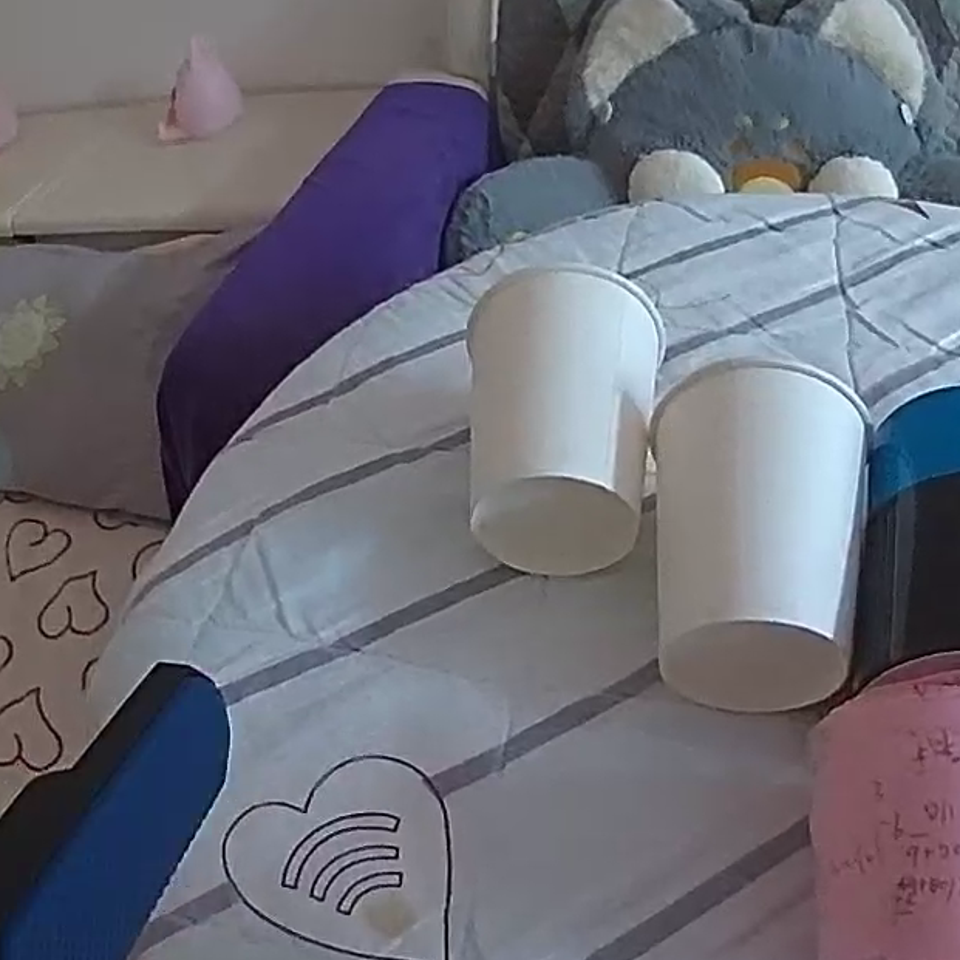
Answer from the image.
At its longest, the white paper cup at pixel (759,442) measures roughly 10.4 centimeters.
For the white paper cup at pixel (759,442), the width is 5.6 centimeters.
Of the grey plush toy at pixel (682,101) and the white paper cup at pixel (759,442), nearest the camera position is the white paper cup.
